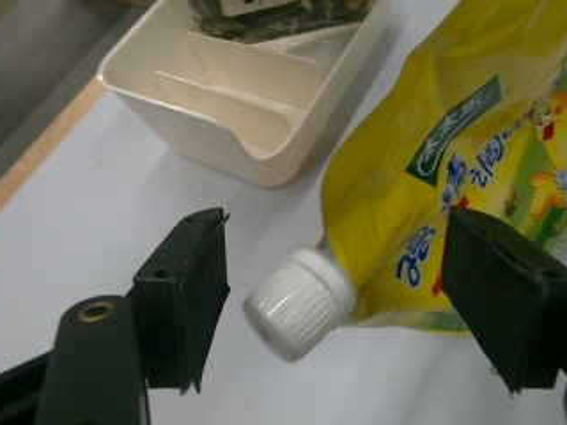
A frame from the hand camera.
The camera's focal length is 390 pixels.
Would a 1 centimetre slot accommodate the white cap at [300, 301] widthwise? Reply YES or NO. NO
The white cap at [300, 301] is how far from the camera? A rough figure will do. The depth is 9 centimetres.
